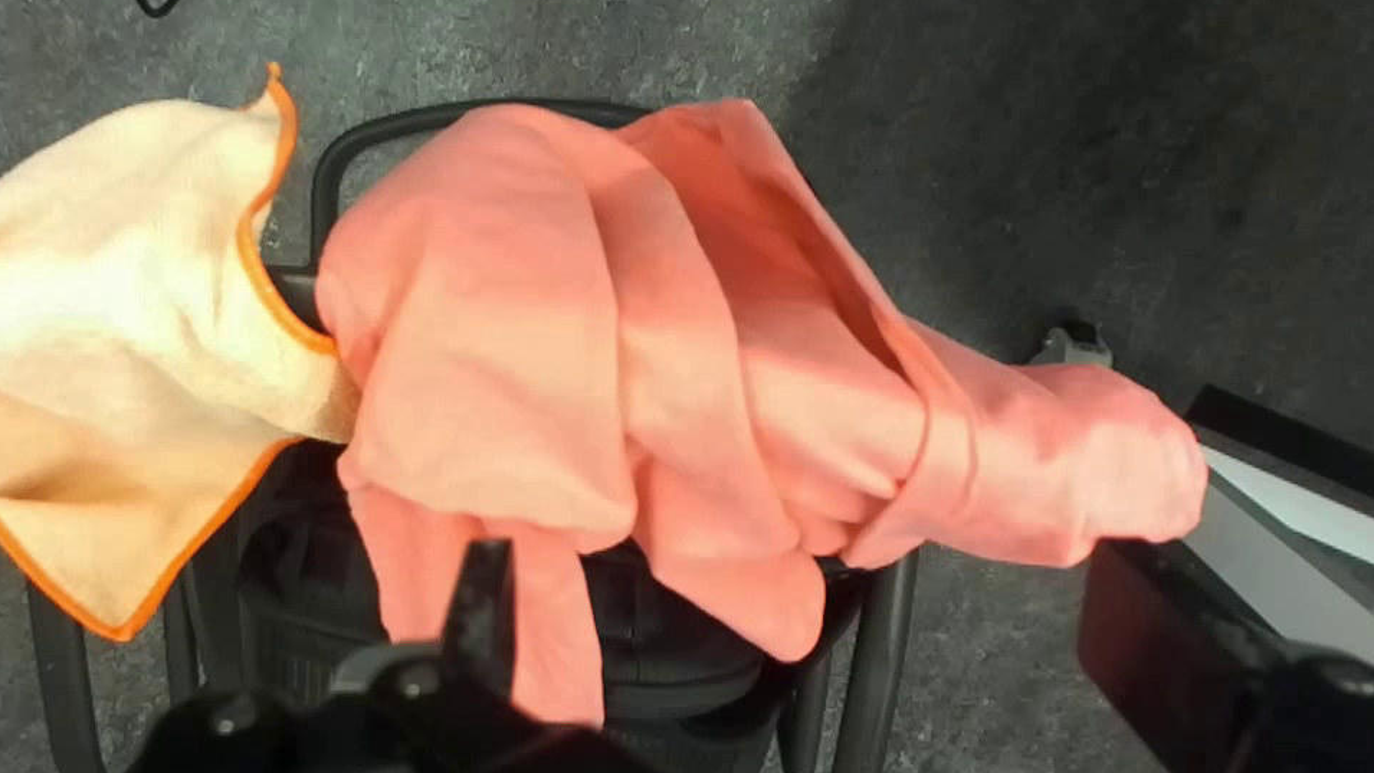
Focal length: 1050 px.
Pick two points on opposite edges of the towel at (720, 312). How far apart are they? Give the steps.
True size ≈ 26.5 cm
Edges: (657, 113), (819, 624)
Size in pixels = sqrt((819 - 657)^2 + (624 - 113)^2) = 536 px
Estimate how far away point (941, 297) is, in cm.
123.6
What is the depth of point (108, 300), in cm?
30.5
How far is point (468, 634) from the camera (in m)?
0.128
